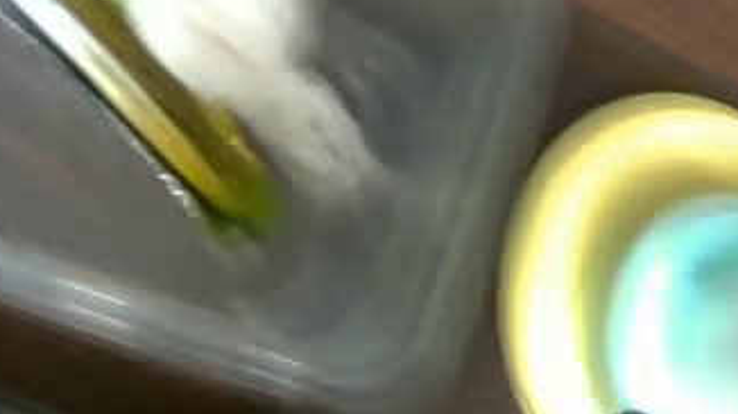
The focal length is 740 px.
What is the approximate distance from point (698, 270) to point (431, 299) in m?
0.11

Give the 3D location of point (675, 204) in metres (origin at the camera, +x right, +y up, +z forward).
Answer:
(0.137, 0.001, 0.315)

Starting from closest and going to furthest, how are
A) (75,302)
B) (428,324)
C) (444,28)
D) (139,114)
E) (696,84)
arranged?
(139,114) < (75,302) < (428,324) < (444,28) < (696,84)

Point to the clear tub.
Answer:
(177, 347)

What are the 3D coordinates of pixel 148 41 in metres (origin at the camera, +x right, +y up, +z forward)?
(-0.069, 0.052, 0.238)

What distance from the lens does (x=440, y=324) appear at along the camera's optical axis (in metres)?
0.28

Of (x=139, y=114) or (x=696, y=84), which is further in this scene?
(x=696, y=84)

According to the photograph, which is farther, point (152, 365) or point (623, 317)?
point (623, 317)

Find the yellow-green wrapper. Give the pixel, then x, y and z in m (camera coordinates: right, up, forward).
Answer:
(112, 53), at (-0.077, 0.047, 0.230)

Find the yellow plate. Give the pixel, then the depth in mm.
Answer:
(562, 272), 294 mm

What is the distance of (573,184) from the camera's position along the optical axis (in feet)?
0.97

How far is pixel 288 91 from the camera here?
25.0 centimetres

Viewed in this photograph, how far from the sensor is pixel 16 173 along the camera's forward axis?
254mm

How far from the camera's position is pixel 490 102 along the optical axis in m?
0.31

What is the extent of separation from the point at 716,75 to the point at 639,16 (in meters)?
0.05

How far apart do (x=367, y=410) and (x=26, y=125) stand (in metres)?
0.15

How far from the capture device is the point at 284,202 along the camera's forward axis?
26.3 centimetres

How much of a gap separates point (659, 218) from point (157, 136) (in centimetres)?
21.0

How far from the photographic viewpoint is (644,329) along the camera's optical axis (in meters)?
0.29

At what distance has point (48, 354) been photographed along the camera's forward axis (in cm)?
24.8

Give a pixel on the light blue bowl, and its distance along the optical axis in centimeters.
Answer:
(707, 315), 27.9 centimeters
